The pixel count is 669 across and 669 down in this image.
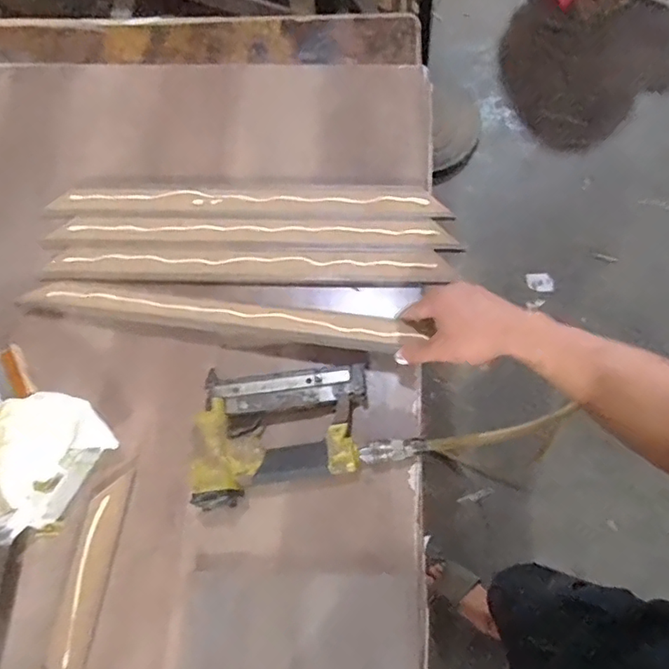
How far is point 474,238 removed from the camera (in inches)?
67.77

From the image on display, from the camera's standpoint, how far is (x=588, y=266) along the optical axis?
5.276 ft

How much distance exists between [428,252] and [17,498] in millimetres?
525

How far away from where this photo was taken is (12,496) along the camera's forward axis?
1.837 feet

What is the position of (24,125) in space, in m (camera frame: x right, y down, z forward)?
(-0.432, -0.292, 0.799)

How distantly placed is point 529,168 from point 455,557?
1.261 m

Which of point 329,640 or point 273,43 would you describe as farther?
point 273,43

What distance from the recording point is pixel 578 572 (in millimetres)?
1338

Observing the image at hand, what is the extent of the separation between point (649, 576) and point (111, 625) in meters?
1.337

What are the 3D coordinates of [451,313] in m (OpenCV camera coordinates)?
(0.122, -0.021, 0.543)

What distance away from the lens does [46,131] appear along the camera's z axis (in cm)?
80.2

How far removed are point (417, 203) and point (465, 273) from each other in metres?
1.063

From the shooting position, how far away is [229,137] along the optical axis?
77.9 cm

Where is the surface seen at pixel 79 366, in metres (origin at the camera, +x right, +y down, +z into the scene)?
(-0.301, 0.039, 0.652)

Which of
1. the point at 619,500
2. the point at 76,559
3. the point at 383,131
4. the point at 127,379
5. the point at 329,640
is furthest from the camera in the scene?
the point at 619,500

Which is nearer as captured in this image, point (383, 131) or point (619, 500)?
point (383, 131)

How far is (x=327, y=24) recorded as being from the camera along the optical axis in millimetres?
801

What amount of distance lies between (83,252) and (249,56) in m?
0.379

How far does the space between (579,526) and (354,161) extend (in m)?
1.155

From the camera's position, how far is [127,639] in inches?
21.47

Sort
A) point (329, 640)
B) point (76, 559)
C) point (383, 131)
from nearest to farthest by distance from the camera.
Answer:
1. point (329, 640)
2. point (76, 559)
3. point (383, 131)

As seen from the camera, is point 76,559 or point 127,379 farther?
point 127,379

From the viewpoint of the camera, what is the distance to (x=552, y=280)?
1.605 m
